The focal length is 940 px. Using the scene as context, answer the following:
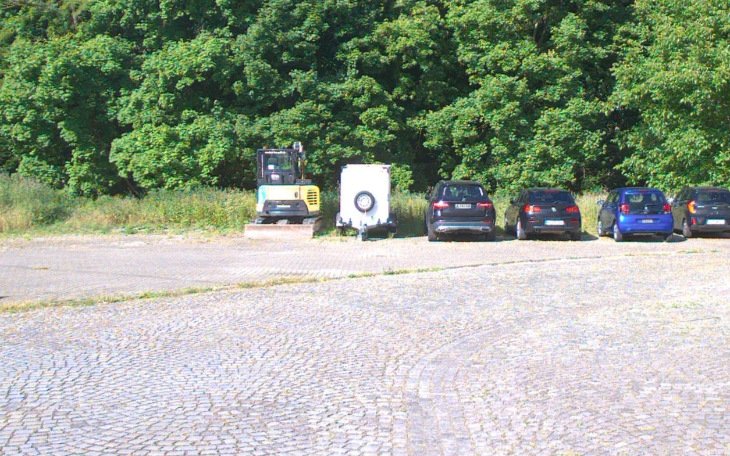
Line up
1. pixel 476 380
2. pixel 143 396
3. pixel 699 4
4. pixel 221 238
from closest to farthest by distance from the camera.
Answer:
1. pixel 143 396
2. pixel 476 380
3. pixel 221 238
4. pixel 699 4

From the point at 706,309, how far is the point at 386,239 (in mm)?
16181

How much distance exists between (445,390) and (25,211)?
2607 centimetres

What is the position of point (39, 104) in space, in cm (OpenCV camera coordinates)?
(-1291, -470, 3836)

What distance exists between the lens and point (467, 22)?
38.4m

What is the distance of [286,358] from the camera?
339 inches

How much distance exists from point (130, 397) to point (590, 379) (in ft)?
11.6

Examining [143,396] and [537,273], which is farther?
[537,273]

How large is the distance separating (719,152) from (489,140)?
10000 millimetres

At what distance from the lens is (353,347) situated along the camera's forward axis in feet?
29.9

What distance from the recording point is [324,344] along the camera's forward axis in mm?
9315

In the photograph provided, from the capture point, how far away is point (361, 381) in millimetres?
7695

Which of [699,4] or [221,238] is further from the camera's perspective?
[699,4]

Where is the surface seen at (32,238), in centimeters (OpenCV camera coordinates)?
(-954, 27, 2792)

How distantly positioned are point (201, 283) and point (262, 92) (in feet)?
83.1

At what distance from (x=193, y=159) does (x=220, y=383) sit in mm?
30578

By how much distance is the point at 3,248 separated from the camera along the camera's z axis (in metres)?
24.3

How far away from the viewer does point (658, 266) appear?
58.7ft

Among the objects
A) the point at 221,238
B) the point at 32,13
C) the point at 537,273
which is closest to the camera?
the point at 537,273

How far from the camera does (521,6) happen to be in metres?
37.4

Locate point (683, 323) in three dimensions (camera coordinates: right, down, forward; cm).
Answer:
(347, 100, 1005)

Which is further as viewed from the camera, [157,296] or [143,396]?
[157,296]

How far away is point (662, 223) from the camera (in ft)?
83.5
